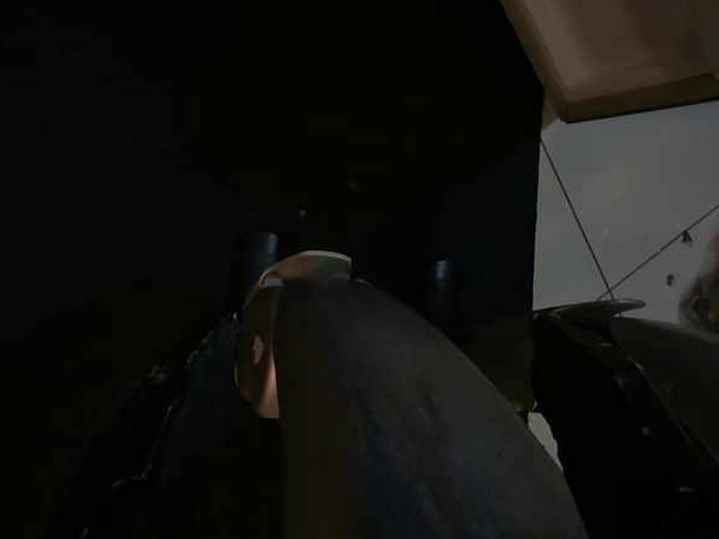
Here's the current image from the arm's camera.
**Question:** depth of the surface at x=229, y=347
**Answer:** Roughly 4.2 in

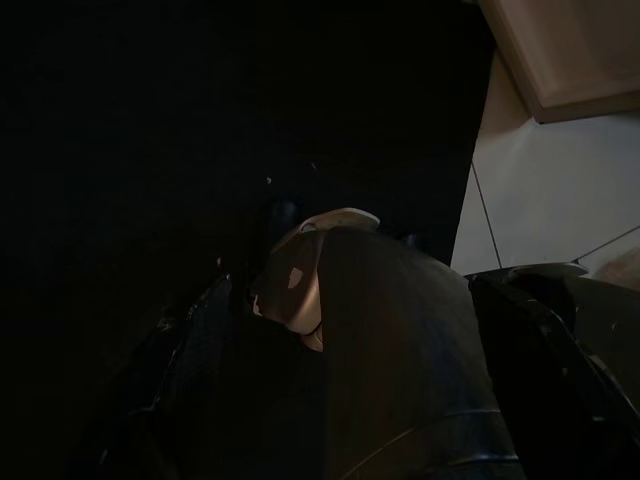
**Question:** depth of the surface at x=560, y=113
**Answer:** Roughly 24.3 in

